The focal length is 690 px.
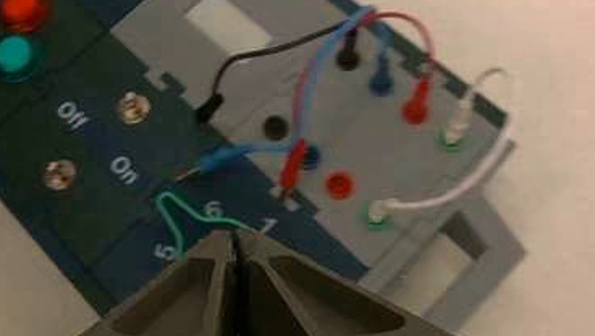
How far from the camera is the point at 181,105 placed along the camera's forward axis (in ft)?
1.21

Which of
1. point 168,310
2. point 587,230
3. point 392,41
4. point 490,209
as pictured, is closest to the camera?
point 168,310

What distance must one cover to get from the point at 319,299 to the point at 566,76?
1.346ft

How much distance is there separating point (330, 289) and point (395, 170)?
0.26 metres

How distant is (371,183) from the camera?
13.92 inches

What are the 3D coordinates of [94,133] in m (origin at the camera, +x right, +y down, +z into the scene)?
(-0.111, -0.019, 0.362)

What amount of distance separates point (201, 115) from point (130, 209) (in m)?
0.06

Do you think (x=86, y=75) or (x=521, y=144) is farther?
(x=521, y=144)

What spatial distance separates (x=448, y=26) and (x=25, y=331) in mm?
342

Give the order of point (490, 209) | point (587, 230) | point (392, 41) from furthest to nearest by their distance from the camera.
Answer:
point (587, 230) > point (392, 41) > point (490, 209)

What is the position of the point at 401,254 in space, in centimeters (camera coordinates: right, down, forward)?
(4.8, 4.1, 34.1)

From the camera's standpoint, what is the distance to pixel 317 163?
354 mm

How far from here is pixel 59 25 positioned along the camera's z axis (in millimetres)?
385

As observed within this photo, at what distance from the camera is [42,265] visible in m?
0.42

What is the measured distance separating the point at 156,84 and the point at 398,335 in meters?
0.30

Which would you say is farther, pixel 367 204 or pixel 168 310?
pixel 367 204

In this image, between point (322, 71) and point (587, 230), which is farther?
point (587, 230)

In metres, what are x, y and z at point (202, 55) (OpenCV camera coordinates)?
(-0.053, -0.063, 0.379)

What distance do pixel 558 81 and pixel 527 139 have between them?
0.05 meters

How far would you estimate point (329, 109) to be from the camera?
1.208 ft

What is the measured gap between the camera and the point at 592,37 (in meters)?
0.48

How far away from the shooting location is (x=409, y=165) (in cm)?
35.7

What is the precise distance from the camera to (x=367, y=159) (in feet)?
1.18
